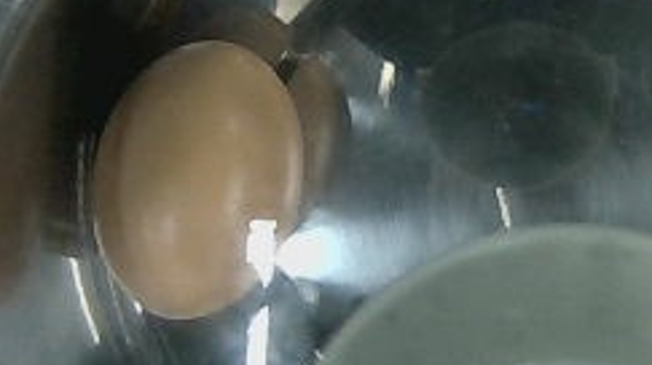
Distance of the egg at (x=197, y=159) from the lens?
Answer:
That's 10 inches.
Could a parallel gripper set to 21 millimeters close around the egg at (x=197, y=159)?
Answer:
No
